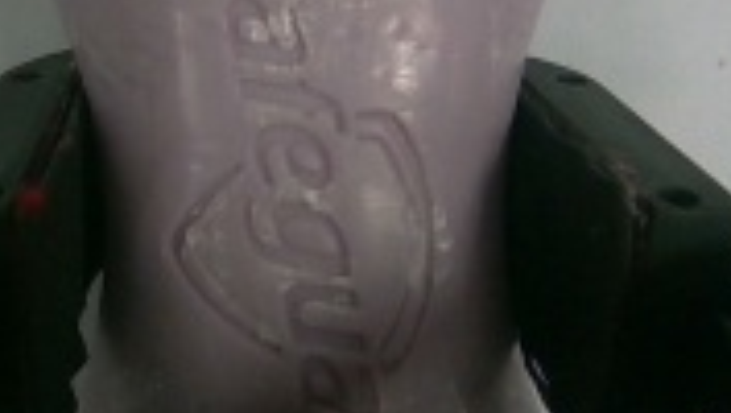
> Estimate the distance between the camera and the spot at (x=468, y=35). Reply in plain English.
It's roughly 3.1 inches from the lens.
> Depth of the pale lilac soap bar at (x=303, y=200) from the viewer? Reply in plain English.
3.0 inches from the camera.
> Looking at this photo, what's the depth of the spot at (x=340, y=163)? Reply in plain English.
I'd say 3.0 inches.
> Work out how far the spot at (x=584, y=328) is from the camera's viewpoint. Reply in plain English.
Roughly 3.2 inches from the viewpoint.
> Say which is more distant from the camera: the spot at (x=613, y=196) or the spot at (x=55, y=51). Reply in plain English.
The spot at (x=55, y=51) lies farther out.
